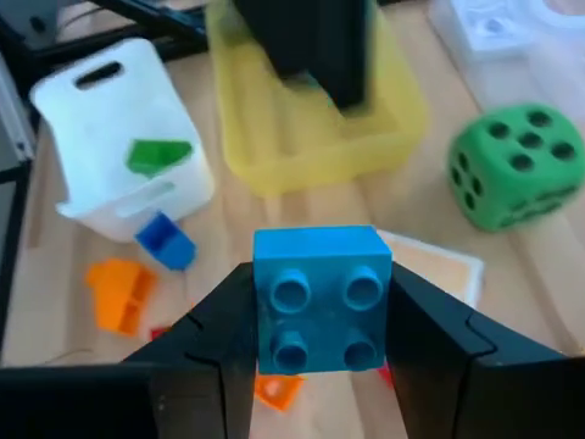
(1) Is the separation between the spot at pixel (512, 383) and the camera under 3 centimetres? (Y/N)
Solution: N
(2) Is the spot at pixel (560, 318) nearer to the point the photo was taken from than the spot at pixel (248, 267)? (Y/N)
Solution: N
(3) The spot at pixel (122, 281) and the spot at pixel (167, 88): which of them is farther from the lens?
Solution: The spot at pixel (167, 88)
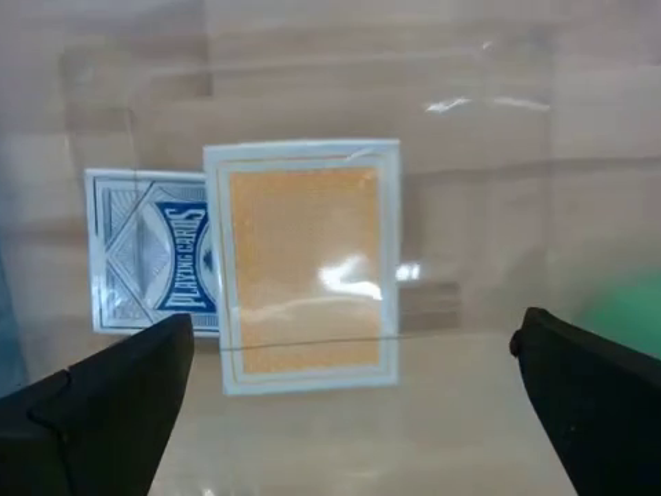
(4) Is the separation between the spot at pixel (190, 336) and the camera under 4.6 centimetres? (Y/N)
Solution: N
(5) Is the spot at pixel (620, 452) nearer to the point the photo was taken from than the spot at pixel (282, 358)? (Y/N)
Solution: Y
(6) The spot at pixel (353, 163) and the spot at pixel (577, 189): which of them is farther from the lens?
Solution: The spot at pixel (577, 189)
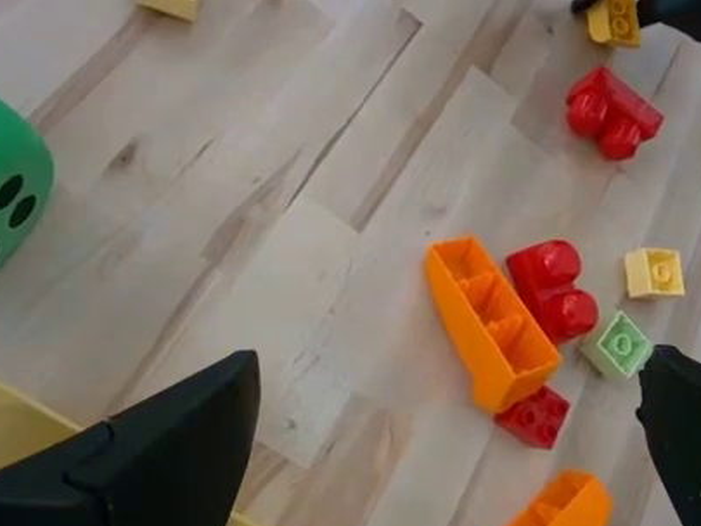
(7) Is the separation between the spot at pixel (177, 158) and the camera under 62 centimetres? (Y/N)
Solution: Y
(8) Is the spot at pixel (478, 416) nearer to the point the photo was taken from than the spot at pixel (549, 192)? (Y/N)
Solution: Y
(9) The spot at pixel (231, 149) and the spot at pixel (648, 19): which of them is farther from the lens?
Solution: The spot at pixel (648, 19)
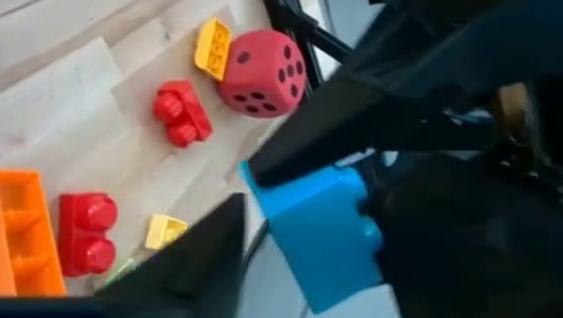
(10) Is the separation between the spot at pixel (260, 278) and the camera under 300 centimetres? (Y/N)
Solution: Y
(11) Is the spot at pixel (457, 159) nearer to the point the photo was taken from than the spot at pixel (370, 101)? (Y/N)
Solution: N
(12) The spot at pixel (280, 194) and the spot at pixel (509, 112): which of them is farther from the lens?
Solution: The spot at pixel (509, 112)
